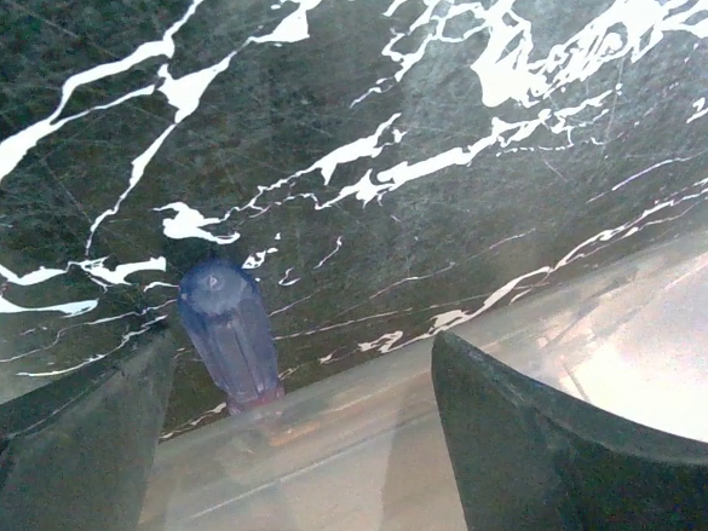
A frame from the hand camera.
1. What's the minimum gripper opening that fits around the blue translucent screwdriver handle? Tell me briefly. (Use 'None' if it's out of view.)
Looks like 2.1 centimetres.
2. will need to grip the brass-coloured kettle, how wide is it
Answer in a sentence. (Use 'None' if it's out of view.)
None
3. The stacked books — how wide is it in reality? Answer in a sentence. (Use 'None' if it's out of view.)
None
